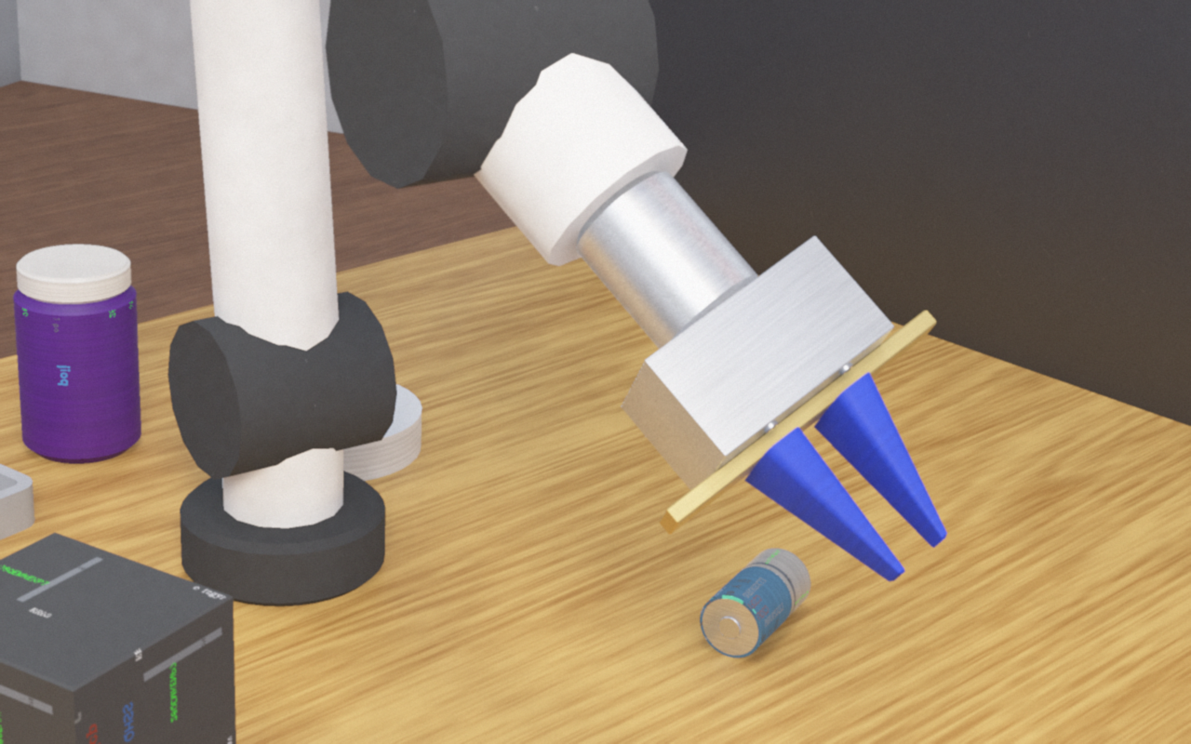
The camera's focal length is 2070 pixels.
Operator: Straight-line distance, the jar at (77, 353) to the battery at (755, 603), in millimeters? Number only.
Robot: 410
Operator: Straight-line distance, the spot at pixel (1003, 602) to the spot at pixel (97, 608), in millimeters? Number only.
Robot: 578
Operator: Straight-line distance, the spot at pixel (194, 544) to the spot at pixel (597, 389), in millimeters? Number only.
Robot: 353
